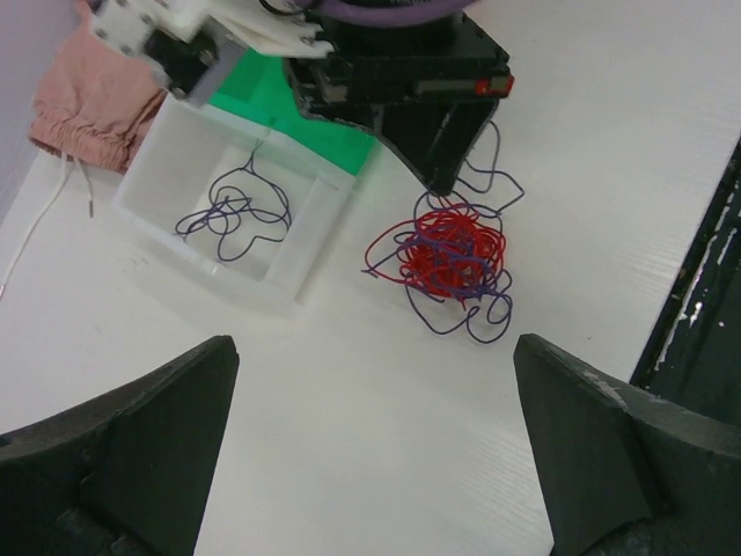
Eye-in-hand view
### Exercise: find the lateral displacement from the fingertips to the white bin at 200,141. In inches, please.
left by 6.5

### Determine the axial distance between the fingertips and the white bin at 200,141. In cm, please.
31.8

